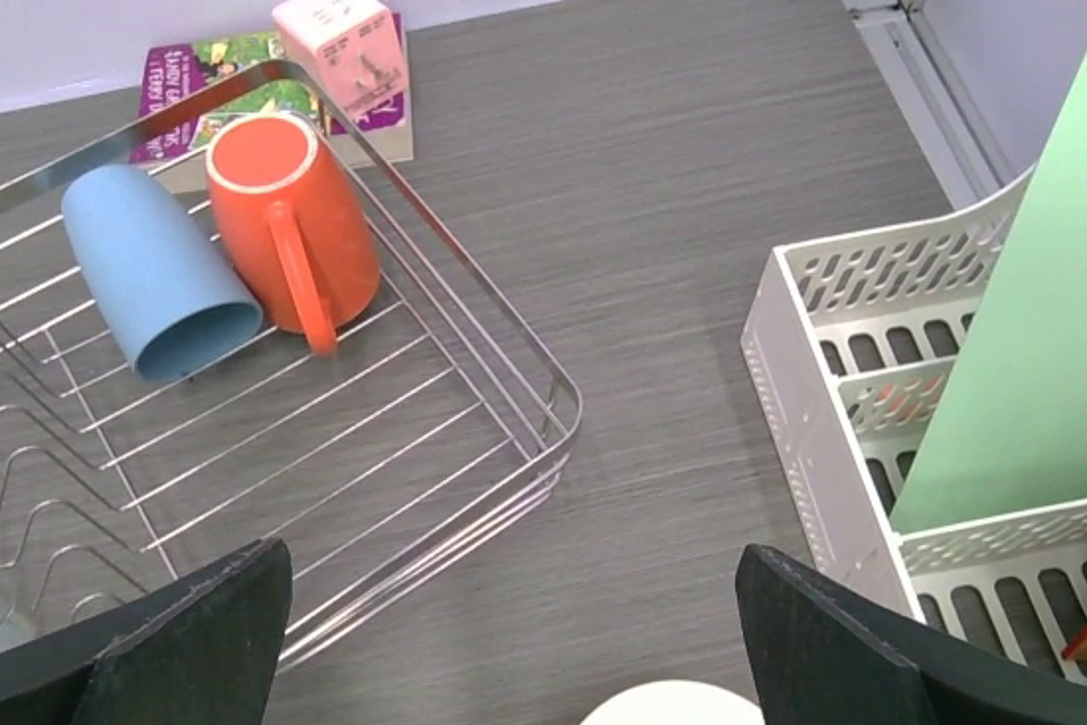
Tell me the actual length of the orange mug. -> 12.1 cm
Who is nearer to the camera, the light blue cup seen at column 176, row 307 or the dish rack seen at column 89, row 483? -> the light blue cup
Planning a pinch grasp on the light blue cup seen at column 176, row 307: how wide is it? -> 6.7 cm
